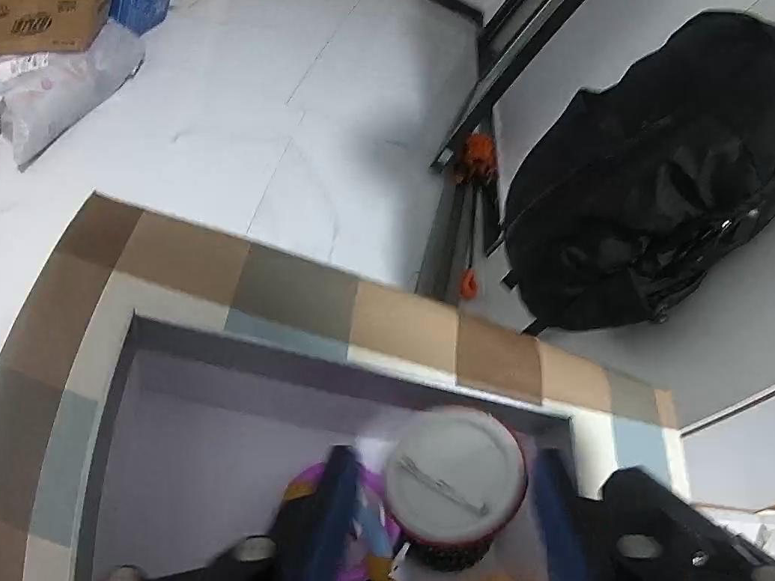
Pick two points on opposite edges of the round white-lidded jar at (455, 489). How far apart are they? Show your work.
Actual size: about 4.1 cm
Edges: (449, 406), (460, 551)
Size in pixels = sqrt((460 - 449)^2 + (551 - 406)^2) = 145 px
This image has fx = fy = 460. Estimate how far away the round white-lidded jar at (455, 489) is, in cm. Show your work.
Depth = focal length * actual size / size in pixels = 460 * 4.1 / 145 = 13.0 cm
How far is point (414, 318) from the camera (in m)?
0.26
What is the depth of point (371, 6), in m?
1.42
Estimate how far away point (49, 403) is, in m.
0.14
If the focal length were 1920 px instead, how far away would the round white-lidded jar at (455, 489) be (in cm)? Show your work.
Depth = focal length * actual size / size in pixels = 1920 * 4.1 / 145 = 54.3 cm
